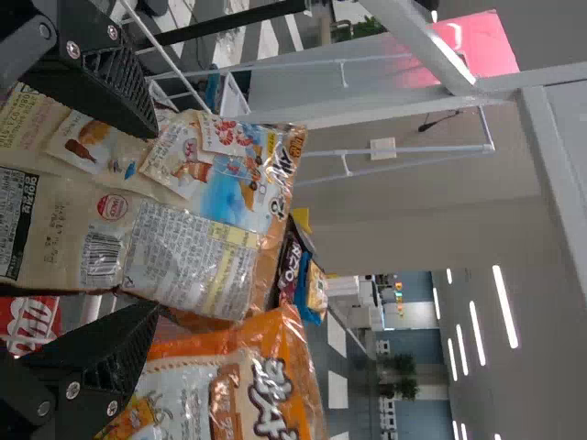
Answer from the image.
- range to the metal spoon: metal spoon not visible
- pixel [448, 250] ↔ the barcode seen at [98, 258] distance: 1.979 meters
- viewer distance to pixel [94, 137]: 0.203 meters
